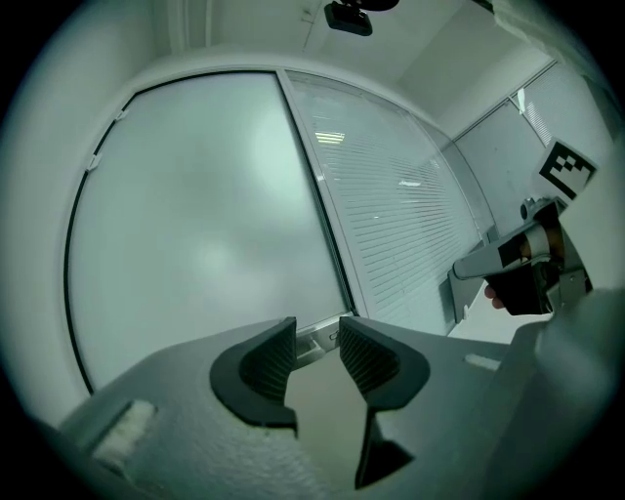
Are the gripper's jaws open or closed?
They are open
Okay, the spot at pixel 312,345 versus the point at 372,162: which one's closer to the camera?
The spot at pixel 312,345, I think.
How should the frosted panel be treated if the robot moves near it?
Gently, without knocking it
how far away is the point at 372,162 from the point at 211,232
The distance is about 612 mm.
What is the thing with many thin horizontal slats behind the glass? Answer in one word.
Blinds
what is distance of the point at 339,138 to the camera
The point at 339,138 sits about 503 mm away.
how far apart the spot at pixel 312,345 and the point at 375,270
It's about 263 mm.
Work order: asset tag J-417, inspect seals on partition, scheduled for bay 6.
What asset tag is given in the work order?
J-417
